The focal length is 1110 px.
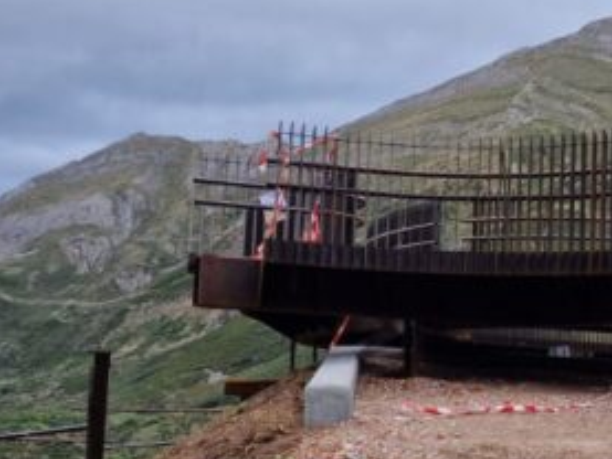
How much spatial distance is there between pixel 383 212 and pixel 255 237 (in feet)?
14.4

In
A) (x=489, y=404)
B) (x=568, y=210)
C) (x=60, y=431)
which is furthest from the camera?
(x=60, y=431)

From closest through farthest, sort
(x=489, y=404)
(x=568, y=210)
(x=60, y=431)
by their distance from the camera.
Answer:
(x=489, y=404) < (x=568, y=210) < (x=60, y=431)

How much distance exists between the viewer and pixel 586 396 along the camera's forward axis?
12.0 meters

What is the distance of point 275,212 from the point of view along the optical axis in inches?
519

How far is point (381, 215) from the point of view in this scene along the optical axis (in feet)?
57.7

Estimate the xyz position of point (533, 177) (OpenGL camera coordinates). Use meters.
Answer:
(2.78, 0.63, -13.29)

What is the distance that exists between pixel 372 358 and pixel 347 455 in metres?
6.41

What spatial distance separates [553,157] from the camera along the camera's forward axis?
42.6 ft

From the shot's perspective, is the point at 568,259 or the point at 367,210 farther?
the point at 367,210

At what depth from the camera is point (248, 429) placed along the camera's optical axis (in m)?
9.46

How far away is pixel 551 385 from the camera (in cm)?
1356

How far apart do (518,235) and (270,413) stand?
17.8 ft

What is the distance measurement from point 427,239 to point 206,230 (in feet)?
15.3

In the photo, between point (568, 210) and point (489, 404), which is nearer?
point (489, 404)

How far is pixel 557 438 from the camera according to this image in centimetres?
852

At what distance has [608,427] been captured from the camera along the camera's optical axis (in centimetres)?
917

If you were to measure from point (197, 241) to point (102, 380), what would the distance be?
3189 mm

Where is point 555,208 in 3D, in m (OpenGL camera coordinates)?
(3.08, 0.25, -13.42)

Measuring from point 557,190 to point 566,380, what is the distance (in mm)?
2682

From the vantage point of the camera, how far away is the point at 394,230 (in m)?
17.0

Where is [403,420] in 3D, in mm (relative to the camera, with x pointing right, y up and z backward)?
(826, -1596, -9226)
